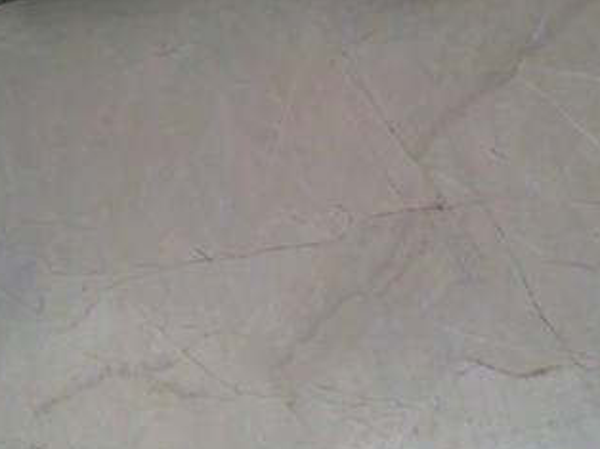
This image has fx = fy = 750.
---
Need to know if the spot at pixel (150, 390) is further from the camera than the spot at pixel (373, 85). Yes.
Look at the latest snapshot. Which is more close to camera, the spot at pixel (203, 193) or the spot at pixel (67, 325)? The spot at pixel (203, 193).
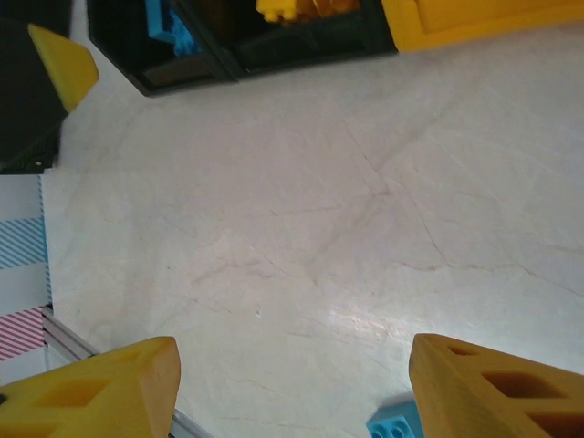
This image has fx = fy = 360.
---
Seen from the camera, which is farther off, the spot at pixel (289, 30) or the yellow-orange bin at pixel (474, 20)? The spot at pixel (289, 30).
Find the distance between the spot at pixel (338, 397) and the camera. Around 10.8 inches.
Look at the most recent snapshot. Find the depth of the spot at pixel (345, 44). Around 7.8 inches.
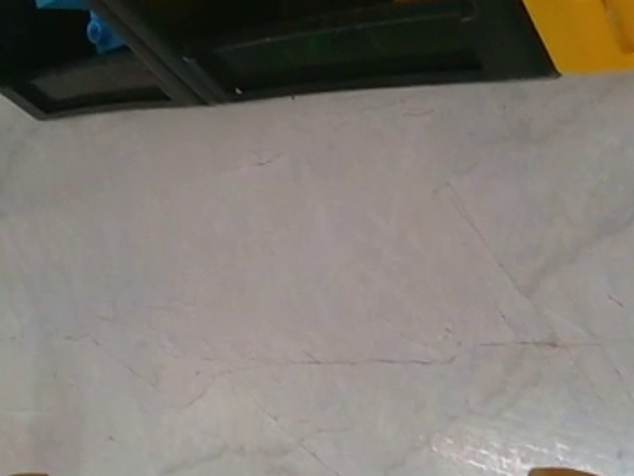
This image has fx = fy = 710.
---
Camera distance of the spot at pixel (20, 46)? Around 12.0 inches.
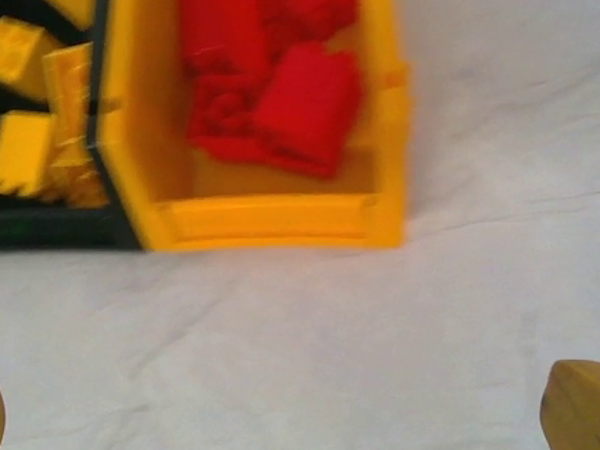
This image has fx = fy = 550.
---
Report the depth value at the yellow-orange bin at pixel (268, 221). Around 9.5 inches.
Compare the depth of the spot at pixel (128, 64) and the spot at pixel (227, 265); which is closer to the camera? The spot at pixel (128, 64).
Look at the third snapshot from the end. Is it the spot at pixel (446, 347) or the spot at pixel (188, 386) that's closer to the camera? The spot at pixel (446, 347).
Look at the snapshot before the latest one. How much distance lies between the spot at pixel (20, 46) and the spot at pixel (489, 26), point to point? Around 8.9 inches.
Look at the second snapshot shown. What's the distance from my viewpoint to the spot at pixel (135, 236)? Around 17.2 inches.
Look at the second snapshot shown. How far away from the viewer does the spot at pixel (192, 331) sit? Around 15.2 inches.
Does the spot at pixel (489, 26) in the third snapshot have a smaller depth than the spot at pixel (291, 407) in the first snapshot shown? Yes.
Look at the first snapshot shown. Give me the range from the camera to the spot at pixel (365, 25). Around 9.2 inches.
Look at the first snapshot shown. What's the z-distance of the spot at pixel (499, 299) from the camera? Around 8.4 inches.
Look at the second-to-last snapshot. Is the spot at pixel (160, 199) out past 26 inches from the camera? No.
